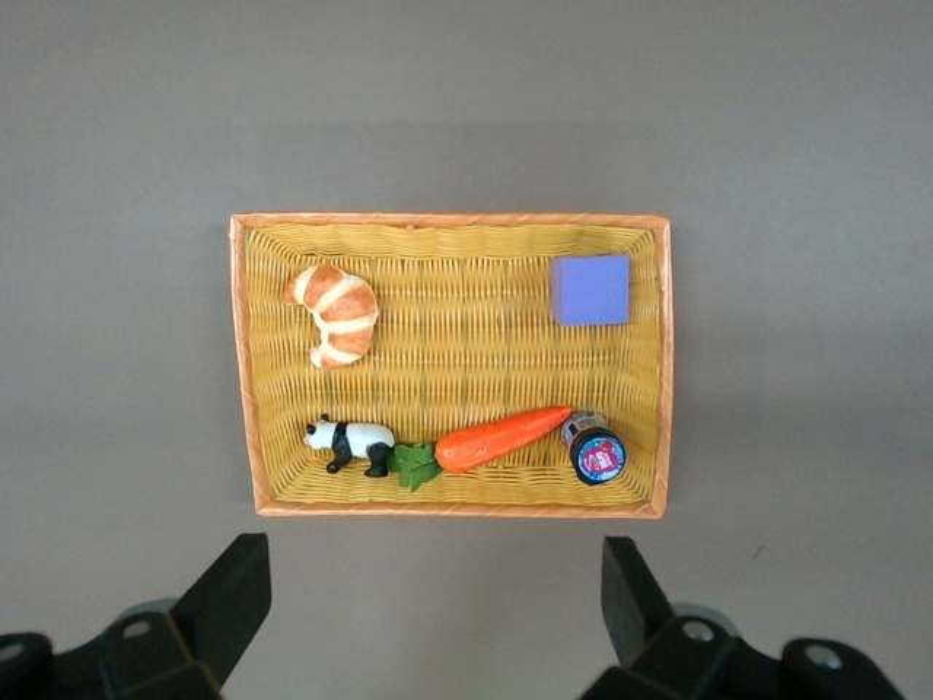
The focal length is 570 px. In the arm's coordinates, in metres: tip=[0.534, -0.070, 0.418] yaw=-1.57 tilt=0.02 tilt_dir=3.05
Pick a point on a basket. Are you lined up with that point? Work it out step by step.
Basket: at (468, 350)
Where the gripper would land: (462, 371)
Offset right in the image ~ 0.007 m
Offset up in the image ~ 0.022 m
Image right, in the arm's axes = (cos(yaw), sin(yaw)) = (cos(-1.57), sin(-1.57)) = (0.001, -1.000)
Image up, in the arm's axes = (-sin(yaw), cos(yaw)) = (1.000, 0.001)
Move = offset right * image right + offset up * image up = 0.007 * (0.001, -1.000) + 0.022 * (1.000, 0.001) = (0.022, -0.007) m
New position = tip + move = (0.534, -0.070) + (0.022, -0.007) = (0.556, -0.077) m
Distance to move = sqrt(0.022**2 + (-0.007)**2) = 0.023 m
Lined up (within 0.02 m)? 0.023 >= 0.02, so no
